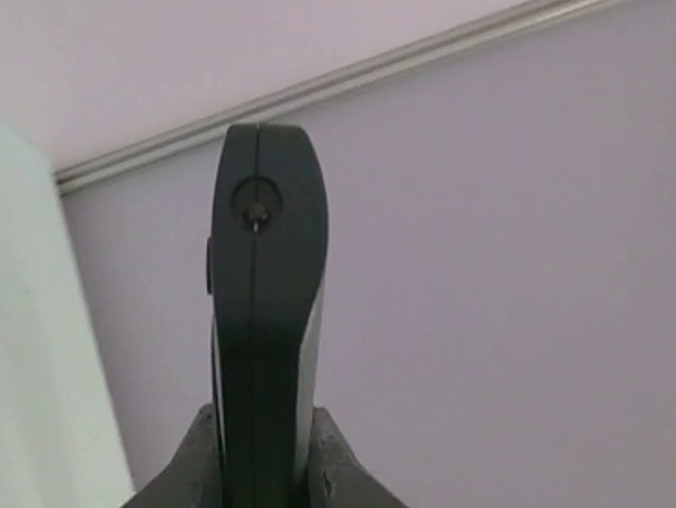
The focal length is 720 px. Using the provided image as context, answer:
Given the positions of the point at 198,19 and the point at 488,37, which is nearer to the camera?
the point at 198,19

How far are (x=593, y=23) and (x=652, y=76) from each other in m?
0.109

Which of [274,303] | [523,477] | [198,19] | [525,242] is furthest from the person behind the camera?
[525,242]

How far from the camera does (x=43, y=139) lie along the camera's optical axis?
3.060 ft

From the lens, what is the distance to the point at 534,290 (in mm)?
950

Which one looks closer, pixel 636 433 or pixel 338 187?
pixel 636 433

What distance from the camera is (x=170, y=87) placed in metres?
0.927

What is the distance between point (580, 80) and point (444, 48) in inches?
7.43

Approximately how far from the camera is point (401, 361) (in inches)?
36.93

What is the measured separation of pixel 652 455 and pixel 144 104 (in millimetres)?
773

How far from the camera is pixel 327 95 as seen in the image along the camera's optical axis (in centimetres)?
102.8

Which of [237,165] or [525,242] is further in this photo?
[525,242]

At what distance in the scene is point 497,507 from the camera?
2.899ft

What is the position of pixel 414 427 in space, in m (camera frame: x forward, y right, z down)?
(0.915, 0.096, 0.221)

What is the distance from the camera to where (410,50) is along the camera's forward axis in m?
1.029

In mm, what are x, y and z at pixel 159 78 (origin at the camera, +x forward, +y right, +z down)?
(895, -222, -217)

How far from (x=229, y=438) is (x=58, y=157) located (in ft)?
3.230

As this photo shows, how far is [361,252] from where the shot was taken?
3.220 feet

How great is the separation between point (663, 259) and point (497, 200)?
0.219 metres

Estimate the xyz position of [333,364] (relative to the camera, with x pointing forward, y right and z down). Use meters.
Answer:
(0.944, -0.007, 0.146)

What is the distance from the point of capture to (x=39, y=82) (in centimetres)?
81.8

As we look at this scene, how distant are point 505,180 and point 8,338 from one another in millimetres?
654

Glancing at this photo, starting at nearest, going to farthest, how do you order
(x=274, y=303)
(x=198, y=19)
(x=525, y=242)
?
1. (x=274, y=303)
2. (x=198, y=19)
3. (x=525, y=242)
